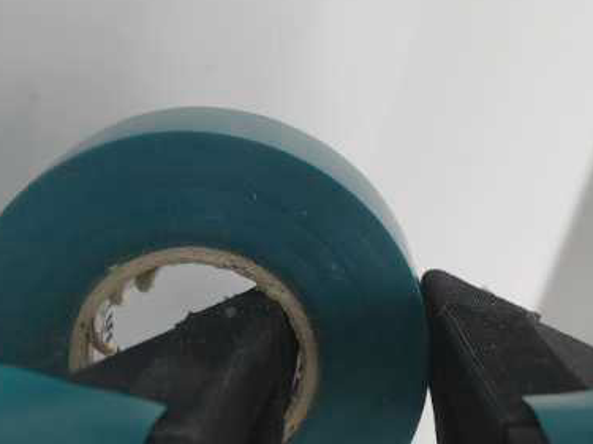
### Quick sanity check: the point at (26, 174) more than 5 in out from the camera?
yes

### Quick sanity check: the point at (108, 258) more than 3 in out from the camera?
yes

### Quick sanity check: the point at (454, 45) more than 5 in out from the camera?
yes

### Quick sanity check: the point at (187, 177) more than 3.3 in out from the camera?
yes

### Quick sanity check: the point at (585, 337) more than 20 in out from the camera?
no

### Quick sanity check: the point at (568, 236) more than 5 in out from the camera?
yes

